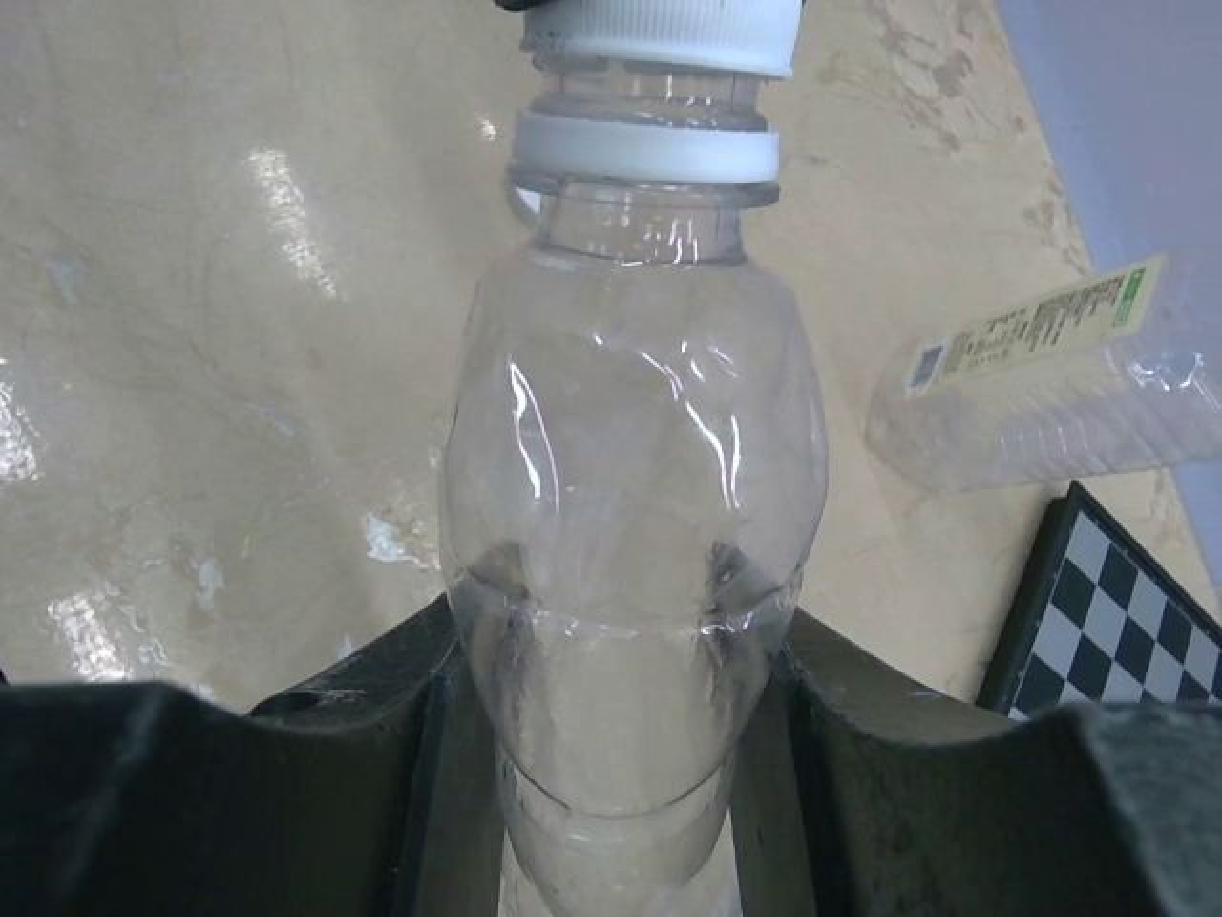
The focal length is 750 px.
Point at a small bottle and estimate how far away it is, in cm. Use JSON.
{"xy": [1093, 381], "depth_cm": 32.9}
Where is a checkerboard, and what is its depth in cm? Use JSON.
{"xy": [1100, 629], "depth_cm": 49.2}
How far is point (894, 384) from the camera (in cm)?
44.4
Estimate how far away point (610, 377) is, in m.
0.080
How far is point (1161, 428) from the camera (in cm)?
32.4
